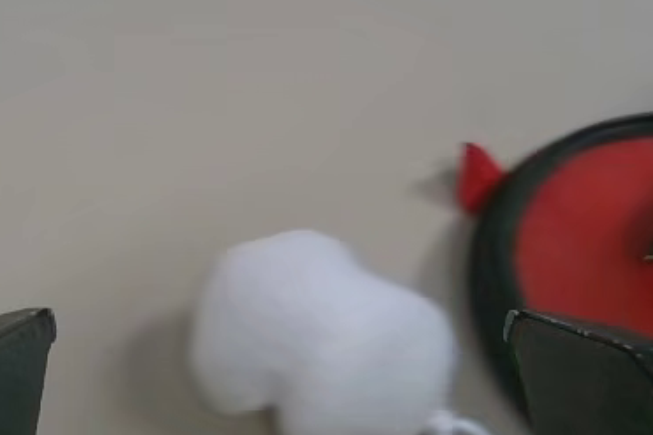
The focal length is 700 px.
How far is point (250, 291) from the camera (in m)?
0.18
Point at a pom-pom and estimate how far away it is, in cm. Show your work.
Location: (326, 347)
Endpoints: (205, 286), (437, 411)
Apparent span = √((437 − 205)² + (411 − 286)²) = 264 px
Actual span ≈ 6.8 cm
Depth = focal length × actual span / apparent span = 700 × 6.8 / 264 = 18.0 cm
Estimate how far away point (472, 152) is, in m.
0.25
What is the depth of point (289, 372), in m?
0.17
